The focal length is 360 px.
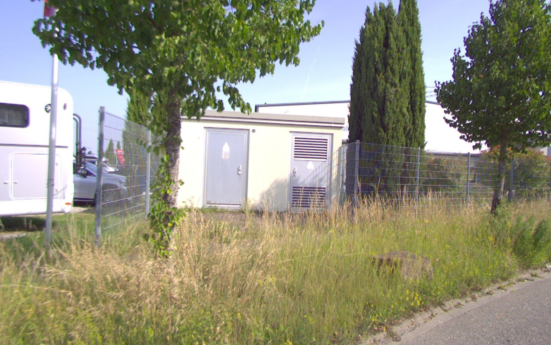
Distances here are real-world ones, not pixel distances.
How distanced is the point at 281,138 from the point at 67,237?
19.3 ft

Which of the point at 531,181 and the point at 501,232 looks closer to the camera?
the point at 501,232

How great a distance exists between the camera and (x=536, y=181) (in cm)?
1391

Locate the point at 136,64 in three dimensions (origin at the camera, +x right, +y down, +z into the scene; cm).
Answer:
(-109, -81, 283)

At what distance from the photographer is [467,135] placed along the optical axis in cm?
823

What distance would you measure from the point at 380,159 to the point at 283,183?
9.61 feet

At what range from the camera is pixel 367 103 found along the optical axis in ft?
36.1

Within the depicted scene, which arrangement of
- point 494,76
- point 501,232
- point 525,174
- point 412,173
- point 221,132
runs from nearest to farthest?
point 501,232
point 494,76
point 221,132
point 412,173
point 525,174

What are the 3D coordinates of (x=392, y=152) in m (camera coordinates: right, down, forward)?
(3.31, -0.54, 10.15)

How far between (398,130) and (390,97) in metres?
0.93

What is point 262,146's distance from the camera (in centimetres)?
1027

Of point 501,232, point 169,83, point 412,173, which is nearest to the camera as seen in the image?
point 169,83

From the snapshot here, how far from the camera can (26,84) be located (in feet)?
22.9

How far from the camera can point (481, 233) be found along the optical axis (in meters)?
6.34

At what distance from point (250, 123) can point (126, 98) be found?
485 centimetres

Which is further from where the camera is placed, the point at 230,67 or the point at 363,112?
the point at 363,112

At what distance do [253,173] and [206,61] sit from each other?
784 centimetres

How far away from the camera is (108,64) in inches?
122

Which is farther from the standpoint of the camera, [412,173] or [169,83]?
[412,173]

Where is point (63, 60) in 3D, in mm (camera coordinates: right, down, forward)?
(-2012, -1018, 3464)

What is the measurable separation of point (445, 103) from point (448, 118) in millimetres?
363

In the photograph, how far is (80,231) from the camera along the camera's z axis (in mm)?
6860

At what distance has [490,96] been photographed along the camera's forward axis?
22.7 feet
